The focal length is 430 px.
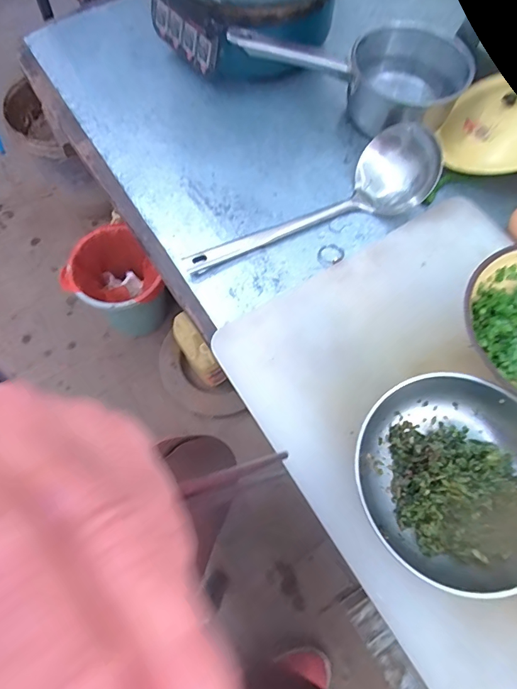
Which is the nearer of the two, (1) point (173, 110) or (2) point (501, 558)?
(2) point (501, 558)

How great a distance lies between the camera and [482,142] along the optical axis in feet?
1.899

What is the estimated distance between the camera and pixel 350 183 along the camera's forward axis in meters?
0.595

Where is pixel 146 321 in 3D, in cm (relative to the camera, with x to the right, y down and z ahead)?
(-31.5, -6.4, 120.8)

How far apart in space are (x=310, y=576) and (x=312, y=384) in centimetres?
72.2

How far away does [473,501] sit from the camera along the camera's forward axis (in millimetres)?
395

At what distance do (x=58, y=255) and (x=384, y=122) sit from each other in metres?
1.059

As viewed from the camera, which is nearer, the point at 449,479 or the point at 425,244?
the point at 449,479

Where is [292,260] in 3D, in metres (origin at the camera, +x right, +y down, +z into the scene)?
(0.043, -0.108, 0.551)

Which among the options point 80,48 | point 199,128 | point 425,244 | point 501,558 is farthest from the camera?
point 80,48

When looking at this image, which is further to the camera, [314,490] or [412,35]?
[412,35]

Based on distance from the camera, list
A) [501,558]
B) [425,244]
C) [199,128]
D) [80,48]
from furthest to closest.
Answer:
1. [80,48]
2. [199,128]
3. [425,244]
4. [501,558]

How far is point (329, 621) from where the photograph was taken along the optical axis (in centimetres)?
97.5

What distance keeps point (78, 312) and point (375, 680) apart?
3.782 feet

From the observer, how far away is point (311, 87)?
68.2 centimetres

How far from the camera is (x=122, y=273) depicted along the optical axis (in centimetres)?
113.3

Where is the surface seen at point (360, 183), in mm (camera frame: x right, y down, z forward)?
(140, -220, 588)

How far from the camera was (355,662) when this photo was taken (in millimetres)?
937

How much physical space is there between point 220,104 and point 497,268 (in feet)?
1.545

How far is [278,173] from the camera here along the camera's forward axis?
0.613 metres

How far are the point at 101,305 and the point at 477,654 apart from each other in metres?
0.904

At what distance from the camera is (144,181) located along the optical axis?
59.8 centimetres

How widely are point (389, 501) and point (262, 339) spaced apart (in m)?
0.213
